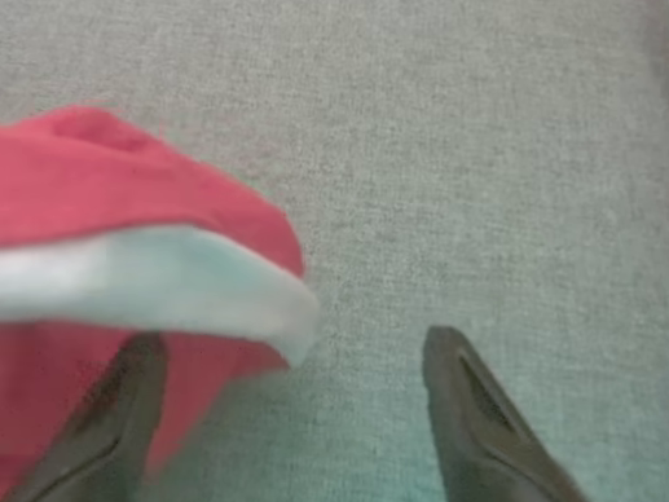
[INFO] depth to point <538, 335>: 15 centimeters
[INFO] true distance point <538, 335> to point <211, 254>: 9 centimeters
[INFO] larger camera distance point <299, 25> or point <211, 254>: Point <299, 25>
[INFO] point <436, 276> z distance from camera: 16 centimeters
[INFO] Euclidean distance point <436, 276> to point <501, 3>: 11 centimeters
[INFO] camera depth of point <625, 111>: 20 centimeters
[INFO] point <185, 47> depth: 20 centimeters
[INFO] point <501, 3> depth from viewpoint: 22 centimeters
